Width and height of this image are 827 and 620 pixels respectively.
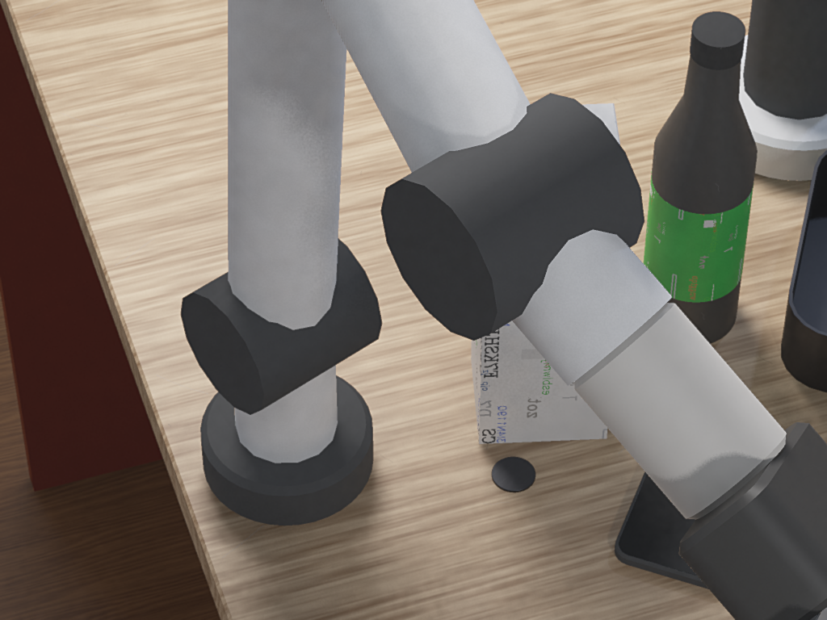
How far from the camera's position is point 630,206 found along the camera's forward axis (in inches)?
46.08

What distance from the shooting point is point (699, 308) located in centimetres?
167.0

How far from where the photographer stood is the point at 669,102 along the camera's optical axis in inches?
72.49

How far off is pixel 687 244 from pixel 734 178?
0.056 m

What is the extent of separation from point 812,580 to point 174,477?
1.953 feet

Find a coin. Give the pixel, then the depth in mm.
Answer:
[513,474], 1624 mm

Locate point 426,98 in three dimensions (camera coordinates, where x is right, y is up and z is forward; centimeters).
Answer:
(0.5, 8.9, 117.4)

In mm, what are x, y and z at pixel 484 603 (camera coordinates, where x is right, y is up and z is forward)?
(40, -165, 1564)

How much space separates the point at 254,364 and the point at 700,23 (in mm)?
314

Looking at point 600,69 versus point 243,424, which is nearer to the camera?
point 243,424

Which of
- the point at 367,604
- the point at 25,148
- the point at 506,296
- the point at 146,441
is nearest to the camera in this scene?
the point at 506,296

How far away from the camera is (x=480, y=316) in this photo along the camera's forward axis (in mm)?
1159

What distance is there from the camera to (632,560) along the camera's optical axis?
157.6 centimetres

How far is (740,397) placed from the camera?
116.4 centimetres

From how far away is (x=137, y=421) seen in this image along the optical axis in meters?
2.589

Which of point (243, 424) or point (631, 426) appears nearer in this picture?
point (631, 426)

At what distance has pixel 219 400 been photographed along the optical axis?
161.9cm

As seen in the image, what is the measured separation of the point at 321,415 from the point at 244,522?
3.30 inches
